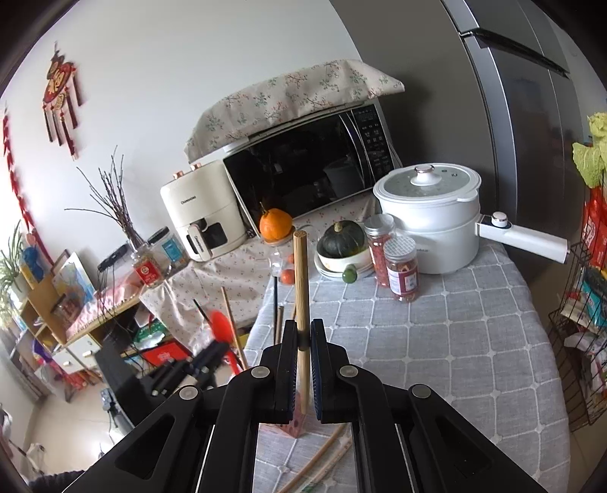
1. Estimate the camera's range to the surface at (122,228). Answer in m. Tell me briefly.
I'd estimate 0.764 metres.
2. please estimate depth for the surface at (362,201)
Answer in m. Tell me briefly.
Roughly 0.688 metres from the viewpoint.
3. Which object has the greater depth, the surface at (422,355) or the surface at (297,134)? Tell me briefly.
The surface at (297,134) lies farther out.
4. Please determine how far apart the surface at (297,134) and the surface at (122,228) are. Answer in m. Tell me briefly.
0.812 metres
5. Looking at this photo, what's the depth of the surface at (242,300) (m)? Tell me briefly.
I'd say 0.786 metres.
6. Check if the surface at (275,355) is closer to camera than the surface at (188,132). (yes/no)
yes
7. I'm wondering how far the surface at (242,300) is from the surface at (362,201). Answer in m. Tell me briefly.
That's roughly 0.517 metres.
